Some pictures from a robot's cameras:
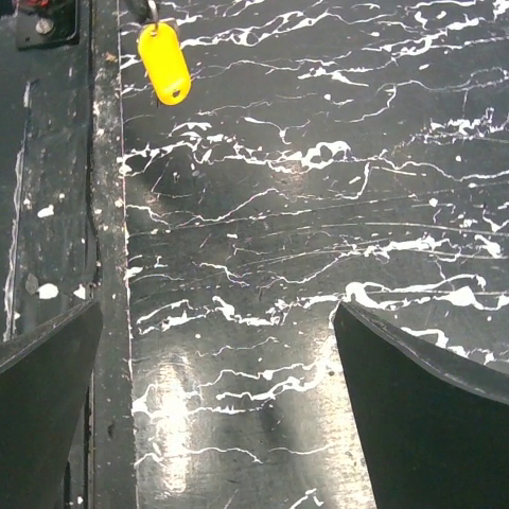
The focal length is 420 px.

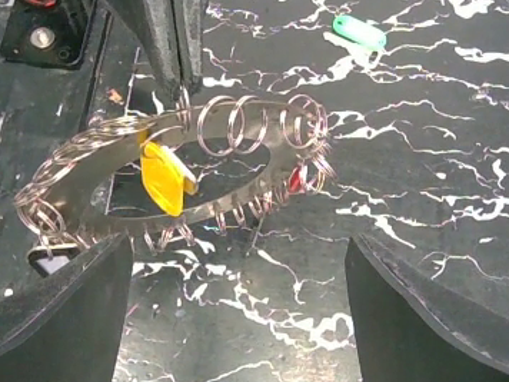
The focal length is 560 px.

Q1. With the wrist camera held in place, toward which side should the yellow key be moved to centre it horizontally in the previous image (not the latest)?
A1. right

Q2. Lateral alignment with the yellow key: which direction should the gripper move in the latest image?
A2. left

